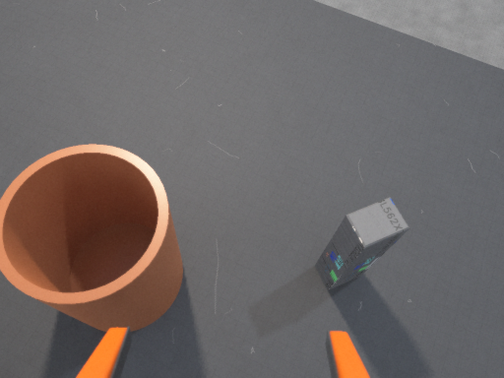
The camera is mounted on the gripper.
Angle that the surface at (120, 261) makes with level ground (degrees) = 0
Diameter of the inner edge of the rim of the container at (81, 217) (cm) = 7
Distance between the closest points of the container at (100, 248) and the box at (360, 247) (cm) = 9
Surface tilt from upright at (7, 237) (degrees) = 2
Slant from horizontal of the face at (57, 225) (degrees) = 89
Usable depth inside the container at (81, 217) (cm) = 9
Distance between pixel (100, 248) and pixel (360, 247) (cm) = 17
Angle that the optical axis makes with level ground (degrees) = 64
